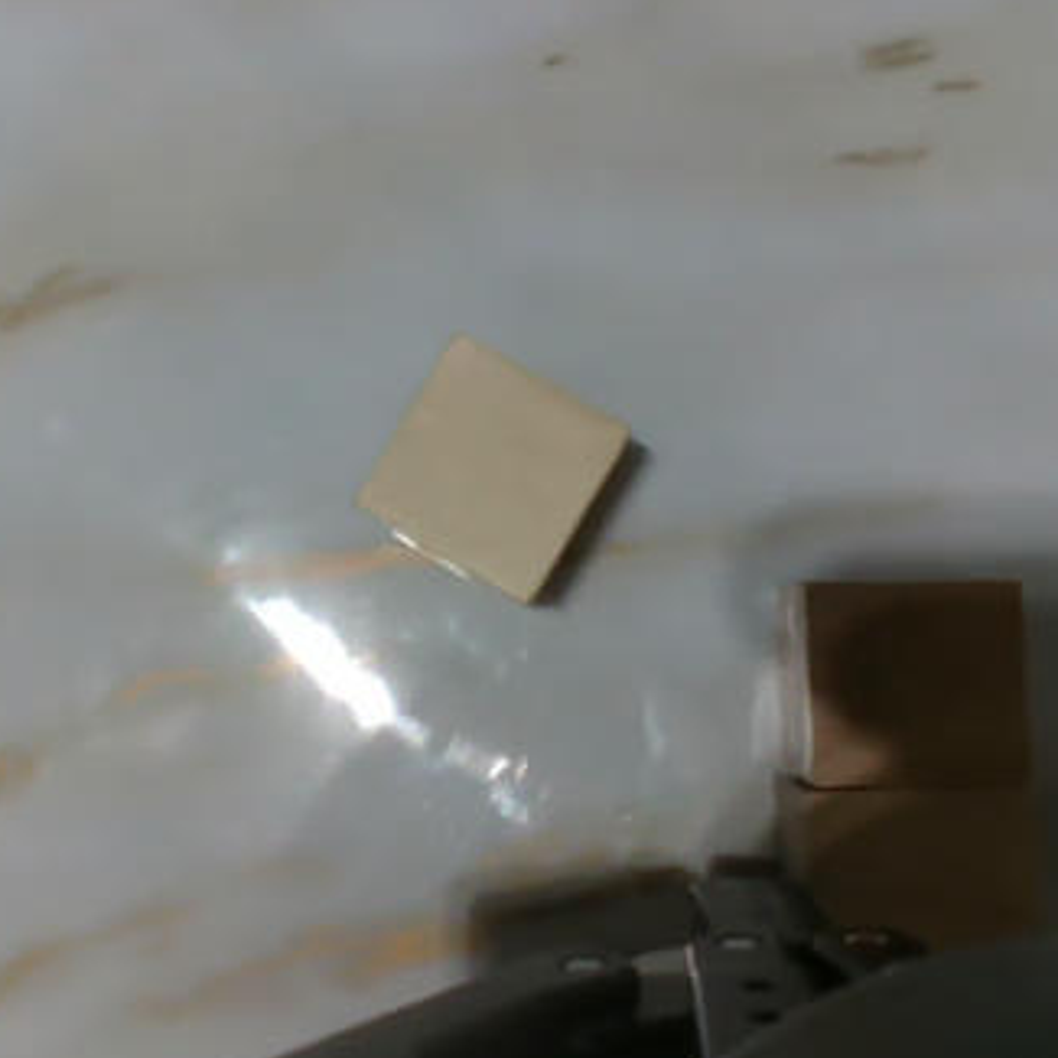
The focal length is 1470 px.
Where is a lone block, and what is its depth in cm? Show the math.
Pixel: (496, 470)
Edge pixels: (441, 559), (546, 379)
Apparent size = sqrt((546 - 441)^2 + (559 - 379)^2) = 208 px
Real size ≈ 3.0 cm
Distance = focal length * real size / apparent size = 1470 * 3.0 / 208 = 21.2 cm
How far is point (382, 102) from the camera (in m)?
0.243
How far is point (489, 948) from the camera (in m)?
0.236
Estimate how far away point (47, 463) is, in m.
0.243
